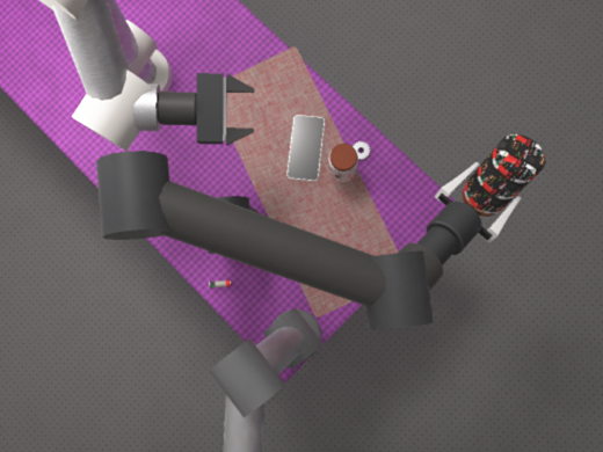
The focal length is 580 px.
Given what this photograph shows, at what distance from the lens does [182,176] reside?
137.7 cm

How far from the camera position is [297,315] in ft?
3.936

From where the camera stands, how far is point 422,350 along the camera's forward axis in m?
1.908

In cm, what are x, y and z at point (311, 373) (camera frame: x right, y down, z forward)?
(3.2, 49.0, 192.1)

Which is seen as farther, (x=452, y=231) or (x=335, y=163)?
(x=335, y=163)

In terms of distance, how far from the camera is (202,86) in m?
0.985

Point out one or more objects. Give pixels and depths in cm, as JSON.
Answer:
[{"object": "jar", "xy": [343, 162], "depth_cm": 122.0}, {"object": "phone", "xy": [305, 147], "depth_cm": 135.7}]

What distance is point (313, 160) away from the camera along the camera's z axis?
4.436ft

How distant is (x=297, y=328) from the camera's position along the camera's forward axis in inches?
46.53

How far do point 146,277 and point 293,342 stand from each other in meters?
1.013

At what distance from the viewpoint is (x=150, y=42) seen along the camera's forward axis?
1.243 metres

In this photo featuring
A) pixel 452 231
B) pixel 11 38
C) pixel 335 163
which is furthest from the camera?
pixel 11 38

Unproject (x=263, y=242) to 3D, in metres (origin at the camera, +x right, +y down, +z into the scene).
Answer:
(-0.052, 0.023, 0.796)

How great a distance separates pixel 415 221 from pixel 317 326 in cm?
32.7

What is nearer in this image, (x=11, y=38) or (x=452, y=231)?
(x=452, y=231)

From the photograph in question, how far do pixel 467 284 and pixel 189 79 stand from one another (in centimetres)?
111.6

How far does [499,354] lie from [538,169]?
1095mm

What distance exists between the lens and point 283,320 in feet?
3.870
